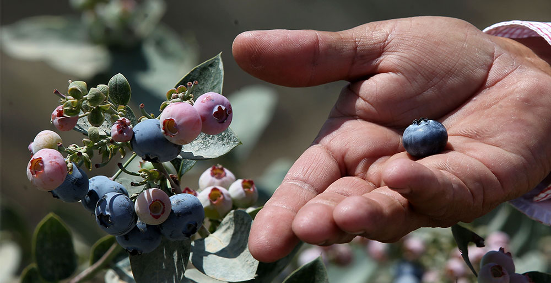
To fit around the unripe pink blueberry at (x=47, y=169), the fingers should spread 1.4 cm.
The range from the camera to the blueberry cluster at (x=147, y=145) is 25.2 cm.
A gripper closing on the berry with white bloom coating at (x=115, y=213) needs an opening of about 1.5 cm.
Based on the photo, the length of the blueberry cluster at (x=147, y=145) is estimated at 7.7 cm.
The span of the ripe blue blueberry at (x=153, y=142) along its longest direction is 1.7 cm.
